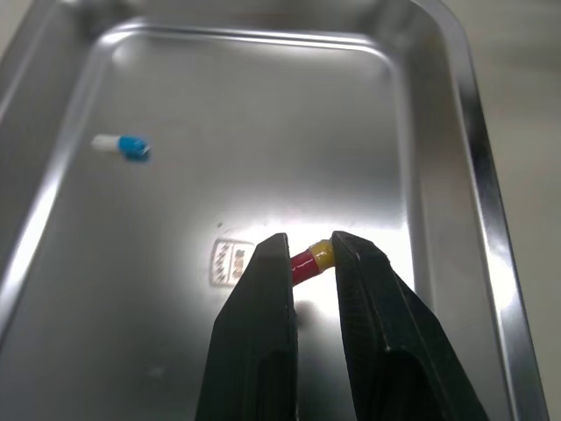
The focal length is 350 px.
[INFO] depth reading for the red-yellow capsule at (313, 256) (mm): 101
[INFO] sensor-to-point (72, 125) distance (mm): 165
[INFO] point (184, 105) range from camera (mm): 172
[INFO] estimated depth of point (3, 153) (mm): 139
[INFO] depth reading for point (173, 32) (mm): 190
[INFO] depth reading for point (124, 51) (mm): 188
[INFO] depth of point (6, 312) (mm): 127
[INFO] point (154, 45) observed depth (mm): 188
